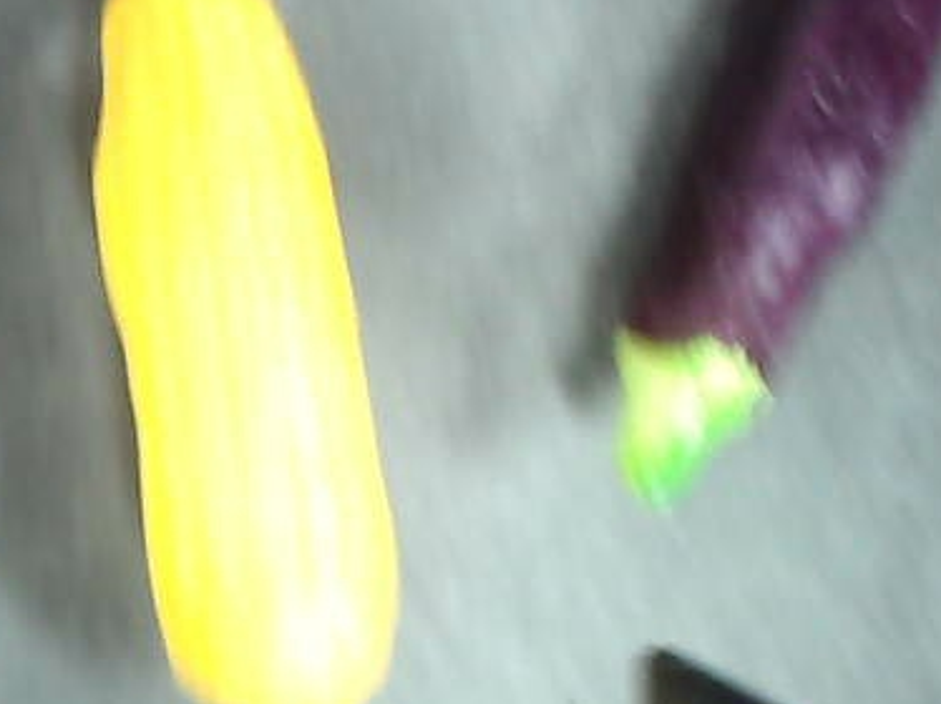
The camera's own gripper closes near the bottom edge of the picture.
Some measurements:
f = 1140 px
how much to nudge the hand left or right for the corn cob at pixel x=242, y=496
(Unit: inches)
Left by 0.4 in.
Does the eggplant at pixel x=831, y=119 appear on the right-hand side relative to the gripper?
Yes.
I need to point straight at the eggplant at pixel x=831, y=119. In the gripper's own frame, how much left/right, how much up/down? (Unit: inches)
Right by 3.8 in / up by 2.2 in.
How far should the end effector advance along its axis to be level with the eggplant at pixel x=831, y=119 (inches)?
4.1 in.
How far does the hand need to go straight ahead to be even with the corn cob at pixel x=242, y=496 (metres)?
0.056 m.
